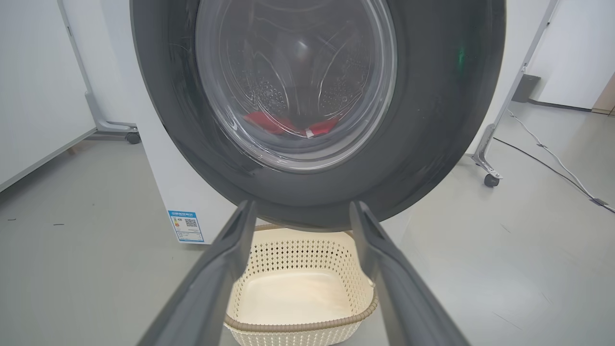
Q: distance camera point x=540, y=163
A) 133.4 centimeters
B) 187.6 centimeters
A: A) 133.4 centimeters
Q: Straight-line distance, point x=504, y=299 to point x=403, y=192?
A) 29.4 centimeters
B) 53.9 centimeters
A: B) 53.9 centimeters
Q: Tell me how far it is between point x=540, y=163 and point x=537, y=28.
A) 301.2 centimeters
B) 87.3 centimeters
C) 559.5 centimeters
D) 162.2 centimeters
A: B) 87.3 centimeters
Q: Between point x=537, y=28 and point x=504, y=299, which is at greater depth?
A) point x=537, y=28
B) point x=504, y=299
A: A) point x=537, y=28
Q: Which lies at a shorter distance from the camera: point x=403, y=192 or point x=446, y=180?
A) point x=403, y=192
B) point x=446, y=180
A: A) point x=403, y=192
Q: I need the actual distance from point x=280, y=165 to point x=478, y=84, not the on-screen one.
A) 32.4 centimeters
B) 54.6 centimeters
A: A) 32.4 centimeters
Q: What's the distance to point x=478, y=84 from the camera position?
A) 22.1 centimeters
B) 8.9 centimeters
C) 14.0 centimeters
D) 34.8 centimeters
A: A) 22.1 centimeters
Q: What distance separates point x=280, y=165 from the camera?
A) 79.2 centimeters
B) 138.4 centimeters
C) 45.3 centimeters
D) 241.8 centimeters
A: C) 45.3 centimeters
